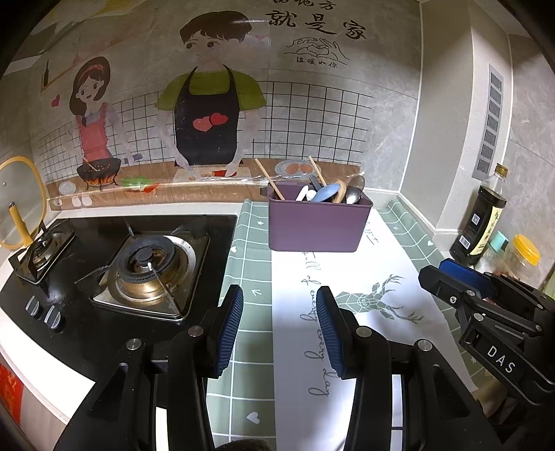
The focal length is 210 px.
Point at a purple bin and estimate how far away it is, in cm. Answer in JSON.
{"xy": [303, 226], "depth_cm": 37.5}
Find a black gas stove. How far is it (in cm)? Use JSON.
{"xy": [145, 279], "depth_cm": 28.1}
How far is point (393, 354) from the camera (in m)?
0.065
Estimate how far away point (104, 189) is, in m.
0.507
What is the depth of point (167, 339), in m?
0.237
